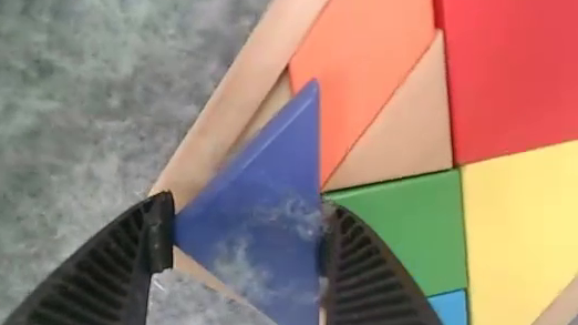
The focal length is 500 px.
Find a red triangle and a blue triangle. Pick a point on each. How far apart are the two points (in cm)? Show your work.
Red triangle: at (514, 36), depth ≈ 12.2 cm
Blue triangle: at (262, 180), depth ≈ 11.3 cm
Difference in the image plane ≈ 7.0 cm
Depth difference = 12.2 − 11.3 = 0.9 cm
Total distance = √(difference in the image plane² + depth difference²) = √(7.0² + 0.9²) = 7.1 cm
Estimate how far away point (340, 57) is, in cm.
12.2
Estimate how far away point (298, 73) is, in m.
0.12
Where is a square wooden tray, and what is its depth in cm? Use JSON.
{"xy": [247, 79], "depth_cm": 12.7}
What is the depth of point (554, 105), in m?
0.13
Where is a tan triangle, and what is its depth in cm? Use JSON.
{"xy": [402, 134], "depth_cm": 12.8}
